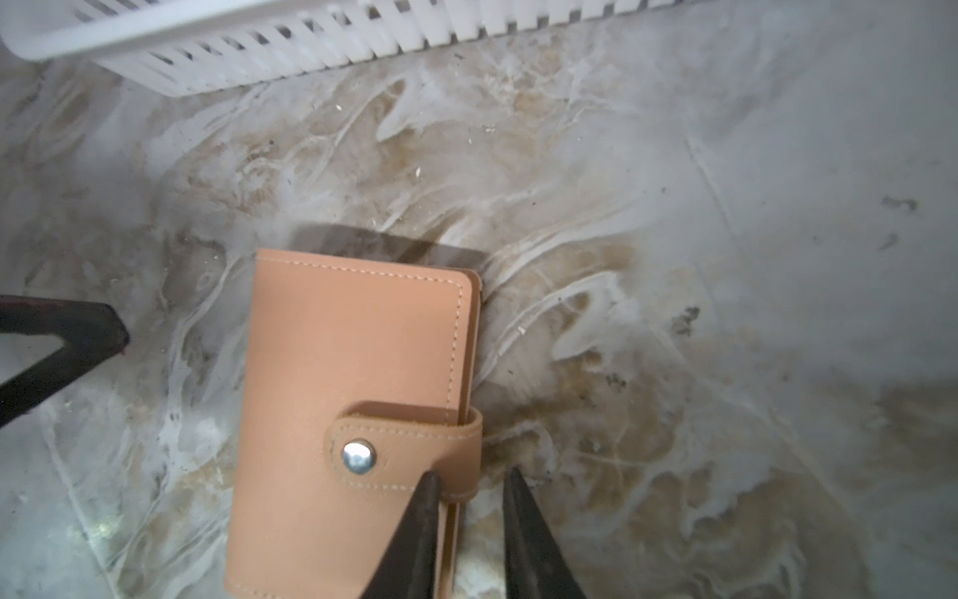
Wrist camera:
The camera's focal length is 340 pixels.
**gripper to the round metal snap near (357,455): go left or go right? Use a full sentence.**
To bring the tool in line with the round metal snap near (357,455), nudge it left.

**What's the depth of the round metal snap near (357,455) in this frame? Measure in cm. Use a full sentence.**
The distance between the lens and the round metal snap near (357,455) is 9.5cm.

